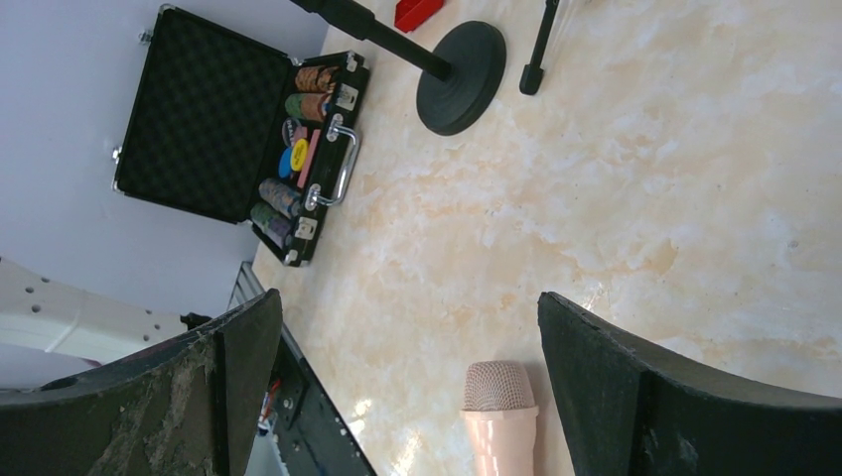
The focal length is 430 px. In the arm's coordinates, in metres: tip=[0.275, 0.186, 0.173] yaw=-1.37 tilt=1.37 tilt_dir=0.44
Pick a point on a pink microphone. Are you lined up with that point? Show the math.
Pink microphone: pixel (500, 411)
Where the gripper would land if lowered straight down: (629, 346)
Offset right in the image ≈ -0.065 m
Offset up in the image ≈ -0.034 m
Image right, in the arm's axes = (cos(yaw), sin(yaw)) = (cos(-1.37), sin(-1.37)) = (0.199, -0.980)
Image up, in the arm's axes = (-sin(yaw), cos(yaw)) = (0.980, 0.199)
Move = offset right * image right + offset up * image up = -0.065 * (0.199, -0.980) + (-0.034) * (0.980, 0.199) = (-0.046, 0.057) m
New position = tip + move = (0.275, 0.186) + (-0.046, 0.057) = (0.229, 0.243) m
Length of the move = sqrt((-0.046)^2 + 0.057^2) = 0.073 m
Lined up (within 0.02 m)? 0.073 >= 0.02, so no
